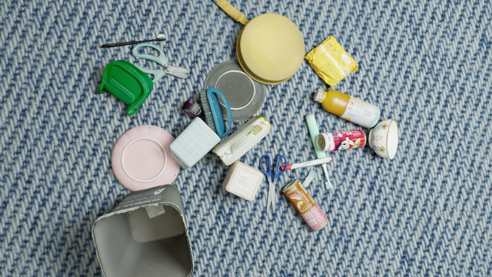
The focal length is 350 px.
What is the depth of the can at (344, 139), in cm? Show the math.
Edges: (316, 142), (366, 138)
Actual size across the line of sight ≈ 14.3 cm
Apparent size = √((366 − 316)² + (142 − 138)²) = 50 px
Depth = focal length × actual size / apparent size = 350 × 14.3 / 50 = 100.1 cm
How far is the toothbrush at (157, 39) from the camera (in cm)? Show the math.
Edges: (100, 47), (165, 36)
Actual size across the line of sight ≈ 18.4 cm
Apparent size = √((165 − 100)² + (47 − 36)²) = 66 px
Depth = focal length × actual size / apparent size = 350 × 18.4 / 66 = 97.6 cm
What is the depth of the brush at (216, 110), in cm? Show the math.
Edges: (210, 87), (225, 137)
Actual size across the line of sight ≈ 14.2 cm
Apparent size = √((225 − 210)² + (137 − 87)²) = 52 px
Depth = focal length × actual size / apparent size = 350 × 14.2 / 52 = 95.6 cm
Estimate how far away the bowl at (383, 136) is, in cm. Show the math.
Edges: (391, 119), (391, 159)
Actual size across the line of sight ≈ 11.5 cm
Apparent size = 159 − 119 = 40 px
Depth = focal length × actual size / apparent size = 350 × 11.5 / 40 = 100.6 cm
